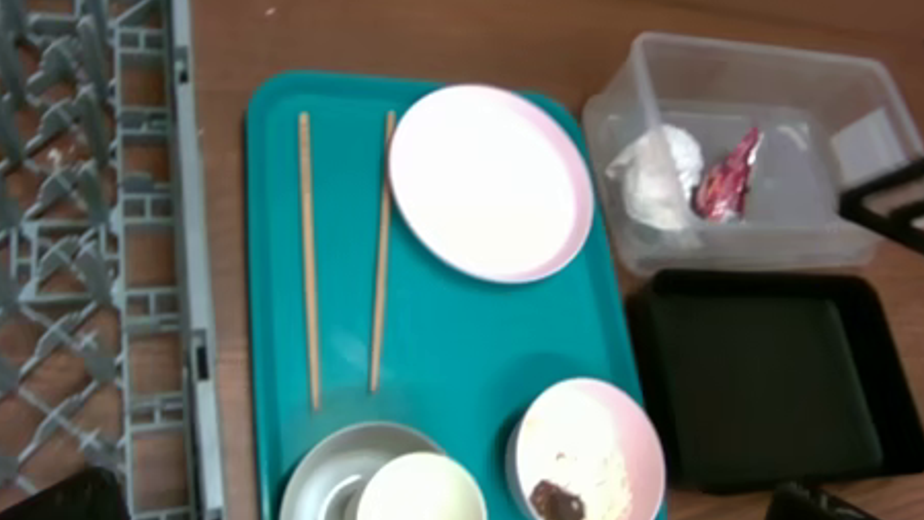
(1) Sweeping a sheet leftward across the whole view, which ends up covered last: the chopstick at (385, 229) or the small brown food scrap at (557, 504)?
Solution: The chopstick.
(2) Reading this image like a line of Arabic text, which would you reach first, the chopstick at (385, 229) or the small brown food scrap at (557, 504)?
Solution: The small brown food scrap.
(3) Suppose the image is a map with north at the top. Is the chopstick at (385, 229) north of the white cup at (415, 512)?
Solution: Yes.
